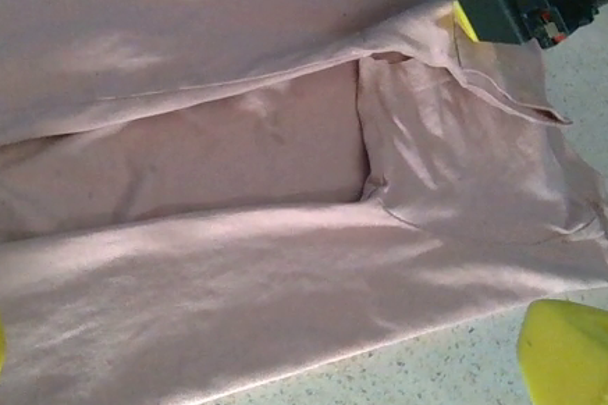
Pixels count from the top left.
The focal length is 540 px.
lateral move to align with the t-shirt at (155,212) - left by 61 mm
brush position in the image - no brush visible
